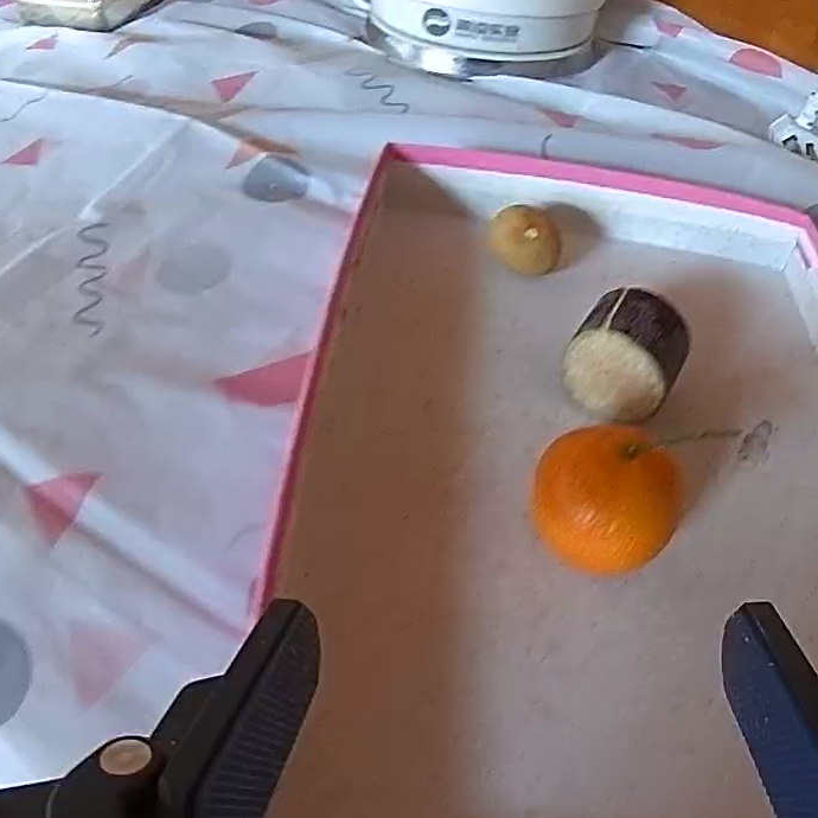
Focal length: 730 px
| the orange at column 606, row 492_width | 4 centimetres |
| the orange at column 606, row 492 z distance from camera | 17 centimetres |
